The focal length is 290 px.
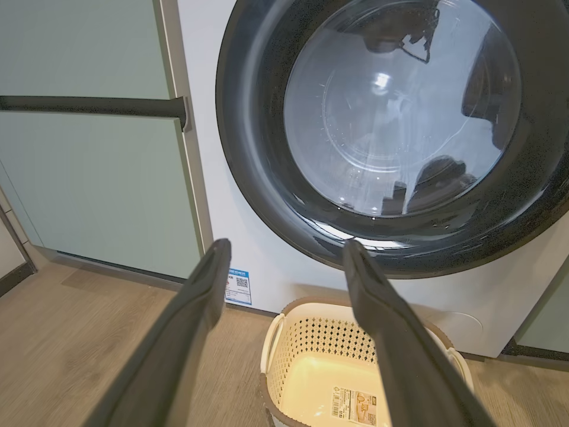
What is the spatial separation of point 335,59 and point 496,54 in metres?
0.184

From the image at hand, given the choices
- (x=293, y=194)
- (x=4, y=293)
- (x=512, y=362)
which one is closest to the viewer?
(x=293, y=194)

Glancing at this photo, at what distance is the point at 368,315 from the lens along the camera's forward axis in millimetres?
74

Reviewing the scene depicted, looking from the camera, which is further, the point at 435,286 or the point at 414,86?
the point at 435,286

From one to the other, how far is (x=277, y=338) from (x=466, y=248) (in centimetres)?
32.7

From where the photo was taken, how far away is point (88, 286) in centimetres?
84.6

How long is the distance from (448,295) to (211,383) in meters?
0.481

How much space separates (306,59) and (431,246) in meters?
0.318

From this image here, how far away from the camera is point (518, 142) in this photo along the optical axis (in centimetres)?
32.7

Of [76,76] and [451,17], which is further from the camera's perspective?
[76,76]

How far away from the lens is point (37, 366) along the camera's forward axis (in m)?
0.633

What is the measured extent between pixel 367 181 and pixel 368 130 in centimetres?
7.7

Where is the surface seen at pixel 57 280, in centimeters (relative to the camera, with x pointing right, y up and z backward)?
(-69.2, -20.6, -87.5)

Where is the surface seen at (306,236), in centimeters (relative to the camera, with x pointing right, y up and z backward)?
(3.6, -3.9, -48.1)

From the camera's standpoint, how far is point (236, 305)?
0.735 m

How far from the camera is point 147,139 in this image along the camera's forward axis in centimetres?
50.8

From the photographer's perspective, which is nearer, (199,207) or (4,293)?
(199,207)

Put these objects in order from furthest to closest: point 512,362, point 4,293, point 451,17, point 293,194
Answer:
point 4,293
point 512,362
point 293,194
point 451,17

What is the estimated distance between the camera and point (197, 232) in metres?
0.605

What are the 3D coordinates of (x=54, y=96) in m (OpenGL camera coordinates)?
(-0.444, 0.225, -0.542)

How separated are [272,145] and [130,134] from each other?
0.270 meters

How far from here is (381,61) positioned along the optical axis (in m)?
0.355

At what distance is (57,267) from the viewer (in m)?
0.935
